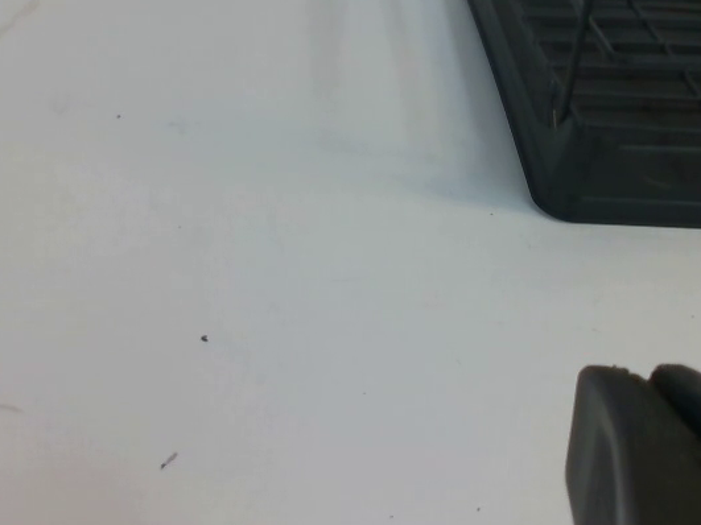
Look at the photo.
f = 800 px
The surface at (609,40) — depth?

About 46.4 cm.

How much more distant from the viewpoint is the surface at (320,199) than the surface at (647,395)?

About 26.7 cm.

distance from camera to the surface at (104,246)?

About 34.6 cm.

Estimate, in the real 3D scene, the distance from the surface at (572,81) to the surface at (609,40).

About 14.5 cm.

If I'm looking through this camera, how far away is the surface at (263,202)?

About 36.8 cm.

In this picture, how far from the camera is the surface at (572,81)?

About 34.0 cm.

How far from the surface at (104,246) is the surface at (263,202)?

About 7.2 cm.

